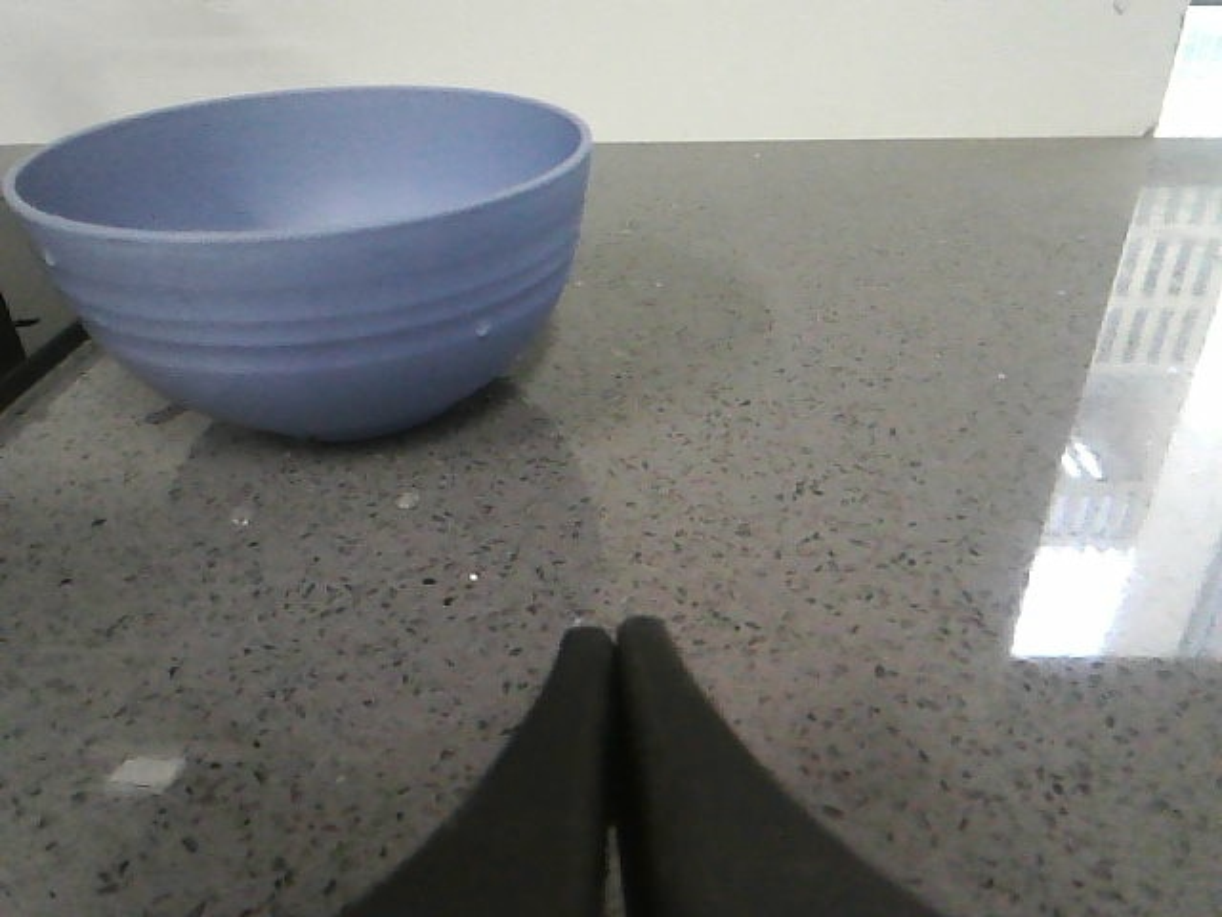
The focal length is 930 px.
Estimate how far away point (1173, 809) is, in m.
0.162
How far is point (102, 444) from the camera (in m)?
0.265
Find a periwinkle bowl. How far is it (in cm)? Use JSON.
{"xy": [308, 258], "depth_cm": 19.5}
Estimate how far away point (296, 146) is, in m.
0.310
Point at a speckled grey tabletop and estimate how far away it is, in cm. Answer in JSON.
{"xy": [841, 421], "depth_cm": 27.2}
